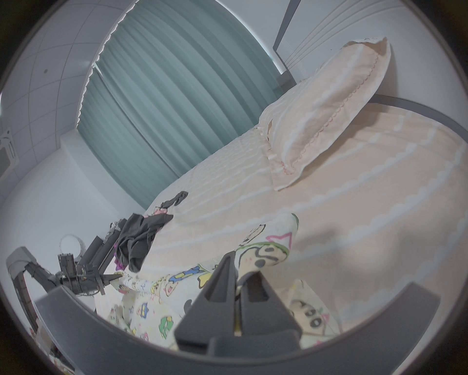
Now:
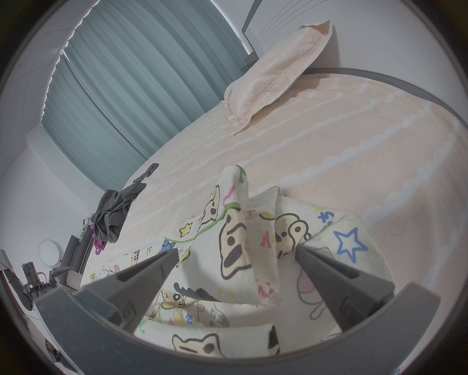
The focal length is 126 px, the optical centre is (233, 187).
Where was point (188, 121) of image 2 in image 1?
[221, 144]
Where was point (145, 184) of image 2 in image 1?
[171, 216]
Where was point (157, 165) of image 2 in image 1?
[186, 194]
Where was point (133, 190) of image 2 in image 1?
[159, 220]
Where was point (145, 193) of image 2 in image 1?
[171, 227]
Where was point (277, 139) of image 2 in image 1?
[344, 222]
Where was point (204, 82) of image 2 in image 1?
[237, 104]
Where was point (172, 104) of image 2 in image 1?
[205, 125]
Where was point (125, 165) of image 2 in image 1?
[157, 180]
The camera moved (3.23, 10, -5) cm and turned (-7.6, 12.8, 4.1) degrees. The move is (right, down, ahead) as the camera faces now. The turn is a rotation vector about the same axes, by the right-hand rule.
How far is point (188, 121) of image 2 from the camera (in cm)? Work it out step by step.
In image 1: (221, 144)
Lens distortion: too large to triangulate
Depth ≈ 131.0 cm
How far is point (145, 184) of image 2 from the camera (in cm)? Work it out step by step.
In image 1: (171, 216)
Lens distortion: too large to triangulate
Depth ≈ 51.2 cm
